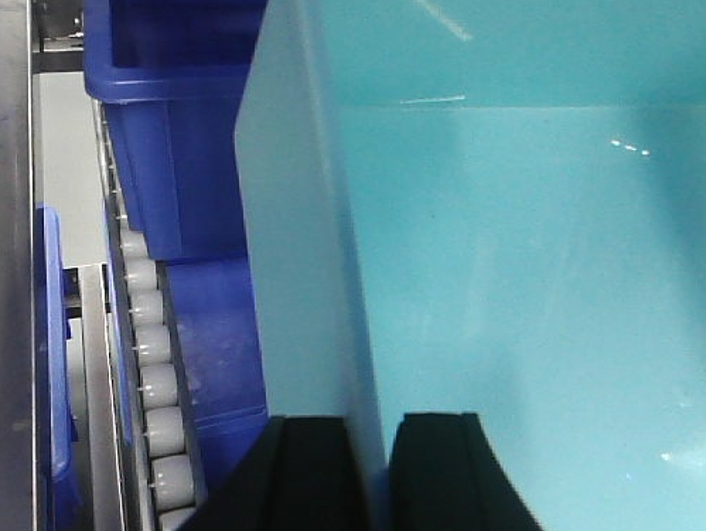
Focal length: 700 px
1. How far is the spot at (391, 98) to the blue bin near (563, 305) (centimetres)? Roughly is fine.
9 centimeters
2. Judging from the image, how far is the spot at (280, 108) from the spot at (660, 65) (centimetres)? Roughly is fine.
16 centimeters
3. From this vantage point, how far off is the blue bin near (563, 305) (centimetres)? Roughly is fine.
23 centimeters
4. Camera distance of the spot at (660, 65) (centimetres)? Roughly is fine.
25 centimeters
